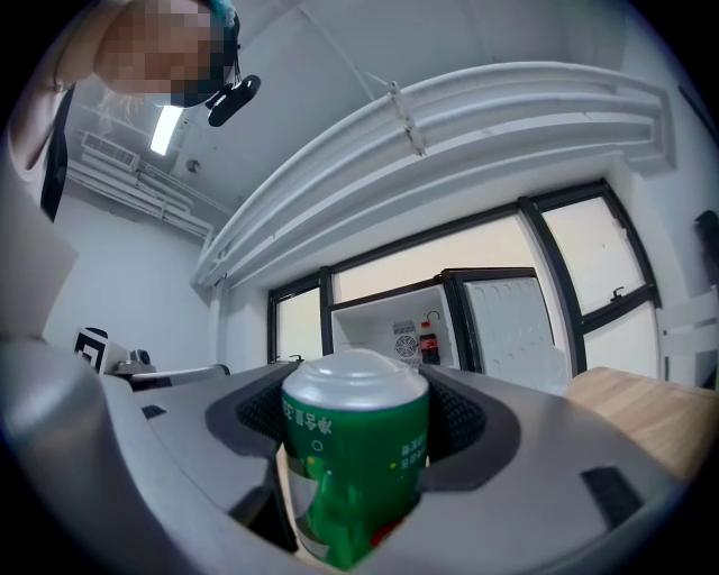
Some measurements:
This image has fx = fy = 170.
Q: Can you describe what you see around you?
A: A green can with a silver end is held between grey gripper jaws with dark pads. Behind it is an open white refrigerator or cooler with a dark-capped or red-capped bottle inside, in front of black-framed windows. White pipes run along the walls and ceiling, a wooden surface is at the right, and a person with a blurred face is at the upper left.
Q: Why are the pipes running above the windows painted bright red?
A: They aren't red; they're white.
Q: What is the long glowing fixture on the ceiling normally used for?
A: Lighting the room.
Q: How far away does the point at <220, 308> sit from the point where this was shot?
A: About 1874 millimeters.
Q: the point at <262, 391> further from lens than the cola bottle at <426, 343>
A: No
